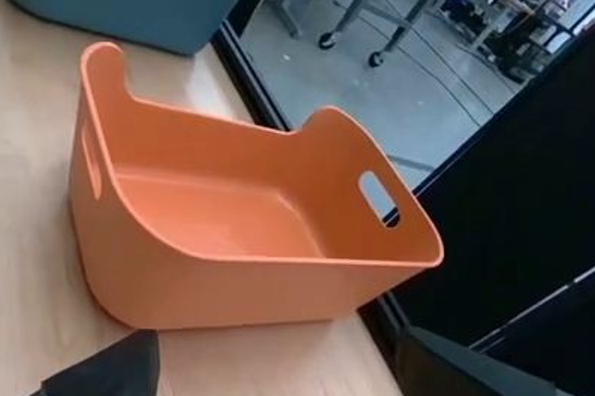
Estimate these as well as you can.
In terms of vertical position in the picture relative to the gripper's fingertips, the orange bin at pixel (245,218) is further up.
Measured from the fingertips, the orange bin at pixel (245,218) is 23.6 cm away.
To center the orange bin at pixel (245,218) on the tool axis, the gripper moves 0.2 cm left and 3.3 cm down.
